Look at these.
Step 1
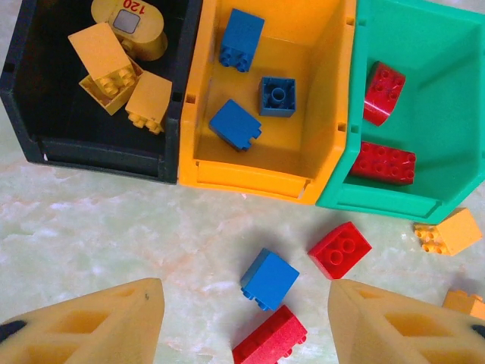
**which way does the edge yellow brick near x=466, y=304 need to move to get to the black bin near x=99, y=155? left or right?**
left

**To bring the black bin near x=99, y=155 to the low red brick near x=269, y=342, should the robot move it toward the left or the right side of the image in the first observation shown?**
right

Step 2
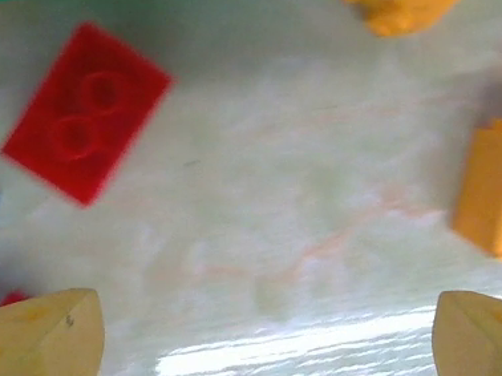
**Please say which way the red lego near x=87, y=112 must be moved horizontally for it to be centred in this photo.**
right

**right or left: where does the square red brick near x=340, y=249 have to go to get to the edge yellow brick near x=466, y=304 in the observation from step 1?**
right

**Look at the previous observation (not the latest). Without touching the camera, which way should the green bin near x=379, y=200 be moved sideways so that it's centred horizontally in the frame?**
left

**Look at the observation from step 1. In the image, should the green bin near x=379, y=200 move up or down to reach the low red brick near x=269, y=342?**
down

